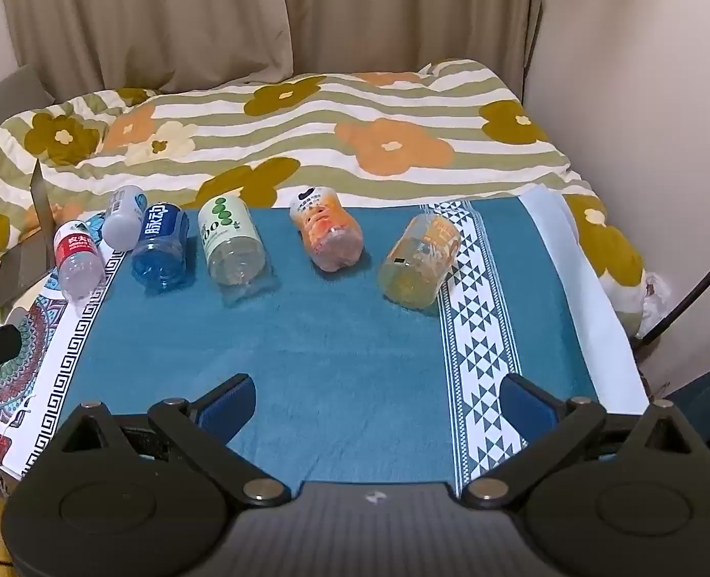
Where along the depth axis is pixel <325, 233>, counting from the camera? 0.360 metres
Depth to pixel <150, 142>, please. 1.019 metres
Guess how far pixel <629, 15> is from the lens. 0.566 metres
